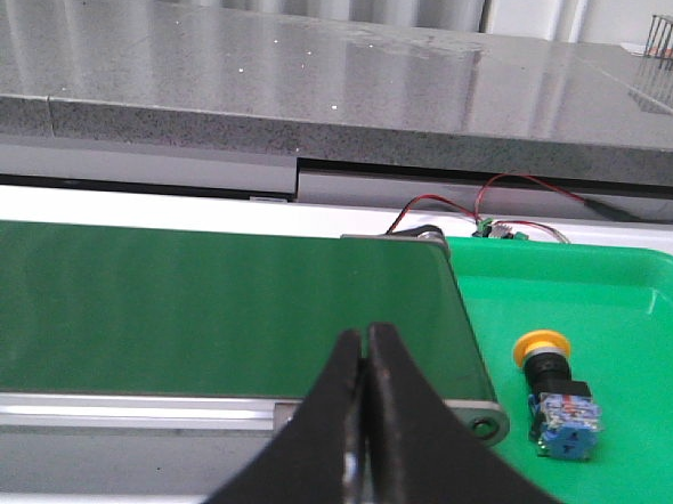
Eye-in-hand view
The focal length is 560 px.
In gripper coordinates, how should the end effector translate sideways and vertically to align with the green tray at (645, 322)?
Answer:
Right by 22.3 cm, then down by 16.8 cm
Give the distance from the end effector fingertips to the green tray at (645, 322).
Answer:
Approximately 41.1 cm
